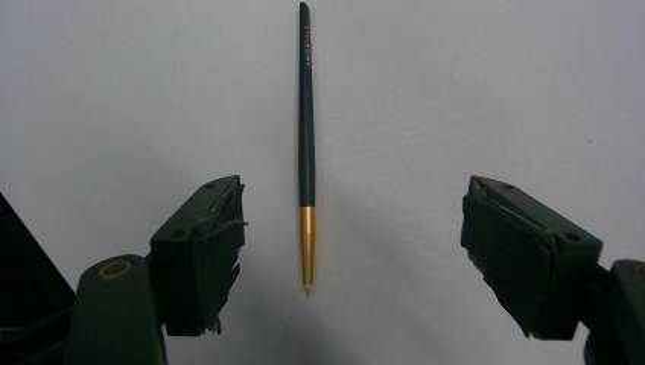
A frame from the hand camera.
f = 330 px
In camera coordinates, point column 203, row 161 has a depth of 17 centimetres.
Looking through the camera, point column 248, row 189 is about 16 centimetres away.
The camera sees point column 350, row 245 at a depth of 16 centimetres.
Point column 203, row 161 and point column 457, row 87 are 14 centimetres apart.
